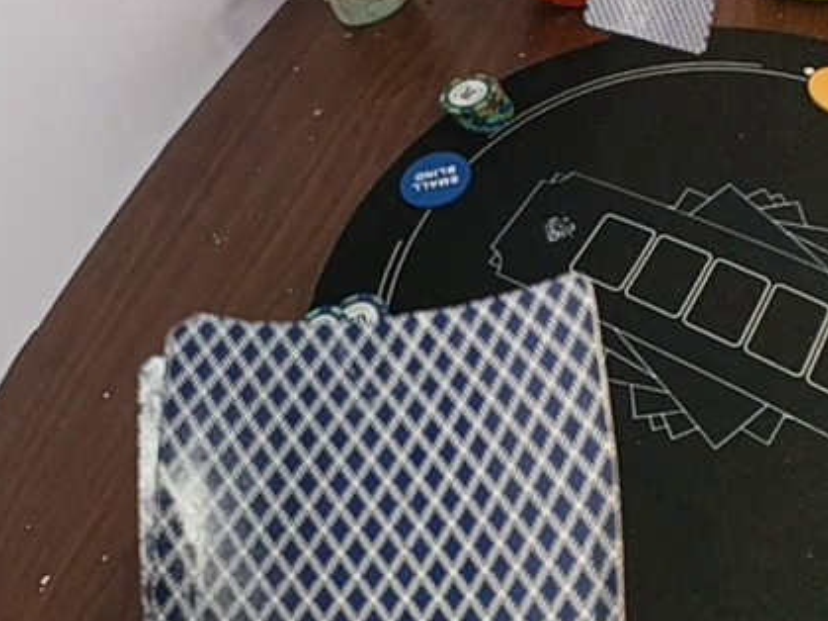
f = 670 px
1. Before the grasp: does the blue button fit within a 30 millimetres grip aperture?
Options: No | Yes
No
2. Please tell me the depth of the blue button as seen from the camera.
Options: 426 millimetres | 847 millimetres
426 millimetres
